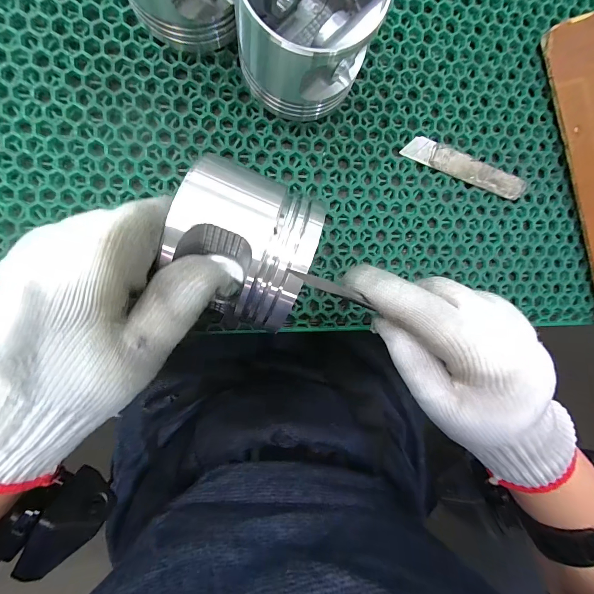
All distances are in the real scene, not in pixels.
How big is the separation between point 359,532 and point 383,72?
1.002 feet

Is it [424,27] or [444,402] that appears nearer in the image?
[444,402]

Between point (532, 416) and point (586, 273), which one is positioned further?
point (586, 273)

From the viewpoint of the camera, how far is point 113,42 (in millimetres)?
189

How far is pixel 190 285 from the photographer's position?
12.7cm

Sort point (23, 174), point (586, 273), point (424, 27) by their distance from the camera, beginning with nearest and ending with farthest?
point (23, 174)
point (424, 27)
point (586, 273)

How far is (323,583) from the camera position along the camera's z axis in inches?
5.33

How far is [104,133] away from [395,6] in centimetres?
22.4

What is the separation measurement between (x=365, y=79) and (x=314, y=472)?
30.0cm

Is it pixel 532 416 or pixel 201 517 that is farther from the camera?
pixel 201 517

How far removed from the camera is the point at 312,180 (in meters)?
0.214

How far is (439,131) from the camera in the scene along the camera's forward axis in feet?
0.734

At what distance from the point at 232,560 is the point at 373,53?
33.2cm

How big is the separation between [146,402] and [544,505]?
0.371 m

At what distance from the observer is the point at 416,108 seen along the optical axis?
0.222 metres

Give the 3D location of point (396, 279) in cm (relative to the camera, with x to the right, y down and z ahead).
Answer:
(4.9, -0.9, 14.6)

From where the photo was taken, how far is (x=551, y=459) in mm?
159

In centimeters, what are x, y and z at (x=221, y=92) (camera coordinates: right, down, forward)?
(-5.1, -13.9, 20.1)

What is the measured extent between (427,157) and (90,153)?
0.234 meters

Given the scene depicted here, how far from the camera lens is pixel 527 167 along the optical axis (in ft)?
0.768

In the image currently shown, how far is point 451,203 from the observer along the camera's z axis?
0.753 feet

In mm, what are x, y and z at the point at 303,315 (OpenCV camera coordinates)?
(4, 14, 218)

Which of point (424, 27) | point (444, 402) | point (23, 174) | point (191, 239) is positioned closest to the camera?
point (191, 239)
